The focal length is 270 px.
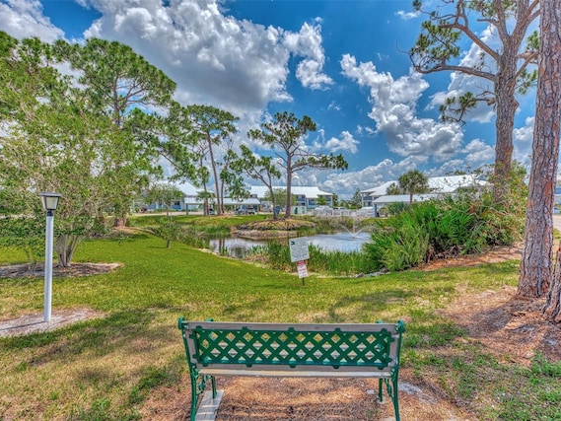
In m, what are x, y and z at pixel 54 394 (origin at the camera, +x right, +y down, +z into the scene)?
(-1.85, 1.52, 2.32)

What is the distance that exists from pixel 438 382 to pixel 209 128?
1174 inches

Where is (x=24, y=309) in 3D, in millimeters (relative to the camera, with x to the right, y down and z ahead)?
(-3980, 1540, 4401)

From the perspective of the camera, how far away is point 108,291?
5345 mm

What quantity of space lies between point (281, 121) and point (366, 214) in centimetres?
1907

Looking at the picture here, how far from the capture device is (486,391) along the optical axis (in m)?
2.03

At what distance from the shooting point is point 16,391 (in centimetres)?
238

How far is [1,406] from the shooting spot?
220 cm

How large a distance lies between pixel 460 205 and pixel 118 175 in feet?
31.0

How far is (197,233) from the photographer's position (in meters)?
21.5

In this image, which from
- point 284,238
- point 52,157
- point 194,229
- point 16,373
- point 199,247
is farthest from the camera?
point 194,229

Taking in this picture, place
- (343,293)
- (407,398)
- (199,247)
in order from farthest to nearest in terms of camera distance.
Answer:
(199,247) → (343,293) → (407,398)

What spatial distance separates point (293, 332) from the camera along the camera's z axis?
1.73m

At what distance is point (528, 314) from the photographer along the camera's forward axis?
318 centimetres

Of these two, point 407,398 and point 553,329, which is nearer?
point 407,398

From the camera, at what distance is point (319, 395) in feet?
7.11

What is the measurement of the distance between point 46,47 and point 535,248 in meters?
18.9

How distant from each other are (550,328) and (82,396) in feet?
14.9

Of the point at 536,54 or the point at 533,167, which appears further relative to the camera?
the point at 536,54

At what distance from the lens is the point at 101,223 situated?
6826 millimetres

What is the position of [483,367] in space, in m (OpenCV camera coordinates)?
(1.83, 1.41, 2.33)

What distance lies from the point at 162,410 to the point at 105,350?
1402mm
